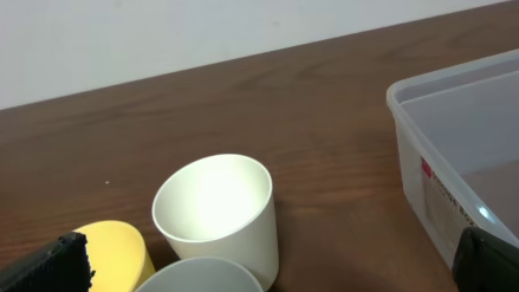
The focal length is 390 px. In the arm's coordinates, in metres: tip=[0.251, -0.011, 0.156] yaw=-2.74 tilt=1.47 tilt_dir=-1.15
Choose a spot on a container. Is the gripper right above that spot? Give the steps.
Container: at (517, 121)
Going straight down, the gripper lands: below the image
Offset right in the image ≈ 0.186 m
Offset up in the image ≈ 0.196 m
Image right, in the arm's axes = (cos(yaw), sin(yaw)) = (cos(-2.74), sin(-2.74)) = (-0.920, -0.391)
Image up, in the arm's axes = (-sin(yaw), cos(yaw)) = (0.391, -0.920)
Move = offset right × image right + offset up × image up = 0.186 × (-0.920, -0.391) + 0.196 × (0.391, -0.920) = (-0.094, -0.253) m
Target = tip + move = (0.251, -0.011) + (-0.094, -0.253) = (0.157, -0.264) m
Length of the move = √((-0.094)² + (-0.253)²) = 0.270 m
Lined up (within 0.02 m)? 0.270 ≥ 0.02, so no
